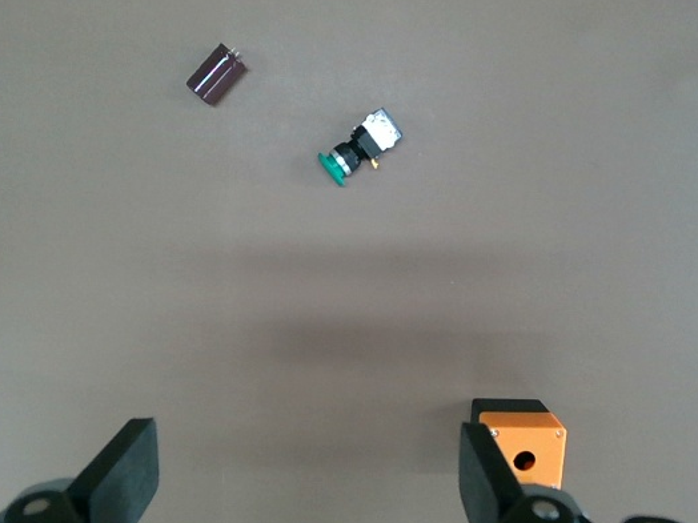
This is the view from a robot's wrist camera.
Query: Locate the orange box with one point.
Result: 524,446
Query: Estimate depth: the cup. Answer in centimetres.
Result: no cup visible
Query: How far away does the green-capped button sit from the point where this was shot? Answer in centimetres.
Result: 48.8
